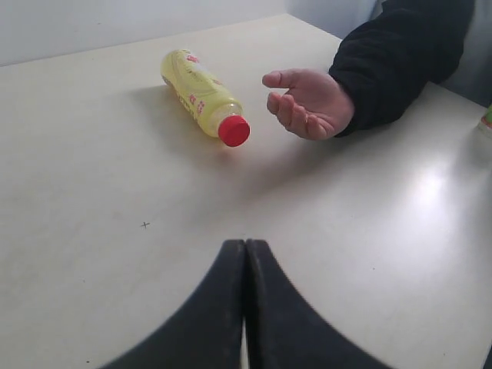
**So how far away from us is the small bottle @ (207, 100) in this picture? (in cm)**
About 50.4 centimetres.

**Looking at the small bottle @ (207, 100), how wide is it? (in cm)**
Somewhere near 5.9 centimetres.

